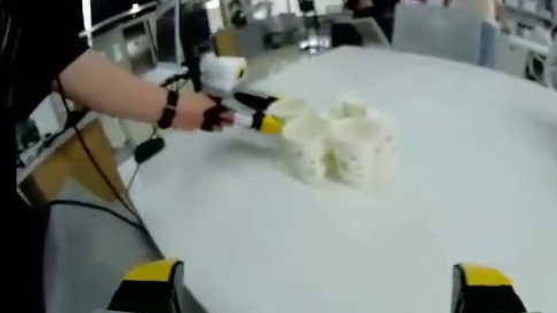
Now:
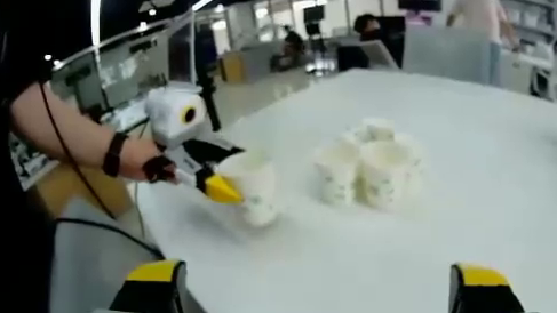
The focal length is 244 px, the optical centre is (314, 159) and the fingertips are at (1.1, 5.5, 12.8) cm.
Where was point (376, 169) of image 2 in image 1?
[346, 144]
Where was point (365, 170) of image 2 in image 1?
[335, 145]
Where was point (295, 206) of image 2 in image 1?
[268, 181]
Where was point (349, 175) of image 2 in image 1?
[319, 150]
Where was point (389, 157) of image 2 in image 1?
[359, 132]
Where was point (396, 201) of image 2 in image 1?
[367, 178]
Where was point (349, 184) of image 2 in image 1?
[319, 159]
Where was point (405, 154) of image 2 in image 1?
[376, 130]
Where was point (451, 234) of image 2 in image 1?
[426, 217]
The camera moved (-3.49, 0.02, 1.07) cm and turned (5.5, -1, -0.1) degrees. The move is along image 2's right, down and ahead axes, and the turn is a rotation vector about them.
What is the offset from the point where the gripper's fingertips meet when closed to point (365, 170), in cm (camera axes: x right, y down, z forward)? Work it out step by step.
Same point in image 1: (335, 145)
Lens distortion: small
Without the rotation = (335, 145) rotated by (-5.5, 1, 0.1) degrees = (339, 168)
Parallax in x = 339 - 365 = -26 px
Pixels from centre = 339 - 314 = 25 px
Depth = (focal length × move right - pixels from centre × move ahead) / parallax = (244 × (-3.49) - 25 × 1.07) / (-26) = (-851.56 - 26.75) / (-26) = -878.31 / (-26) = 33.8 cm
Right of the camera ≈ 7.2 cm
Down from the camera ≈ 1.6 cm
Offset = (right, down, depth) - fingertips = (7.2, 1.6, 33.8) - (1.1, 5.5, 12.8) = (6.1, -3.9, 21.0) cm
Would the fingertips close on that exact spot? no
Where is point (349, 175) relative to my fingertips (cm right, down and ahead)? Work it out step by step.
Same point in image 1: (319, 150)
Lens distortion: small
Without the rotation = (319, 150) rotated by (-5.5, 1, 0.1) degrees = (323, 173)
Parallax in x = 323 - 349 = -26 px
Pixels from centre = 323 - 314 = 9 px
Depth = (focal length × move right - pixels from centre × move ahead) / parallax = (244 × (-3.49) - 9 × 1.07) / (-26) = (-851.56 - 9.63) / (-26) = -861.19 / (-26) = 33.1 cm
Right of the camera = (x - centre x) × depth / focal length = (349 - 314) × 33.1 / 244 = 4.7 cm
Down from the camera = (y - centre y) × depth / focal length = (175 - 159) × 33.1 / 244 = 2.2 cm
Offset = (right, down, depth) - fingertips = (4.7, 2.2, 33.1) - (1.1, 5.5, 12.8) = (3.6, -3.3, 20.3) cm
Would the fingertips close on that exact spot? no
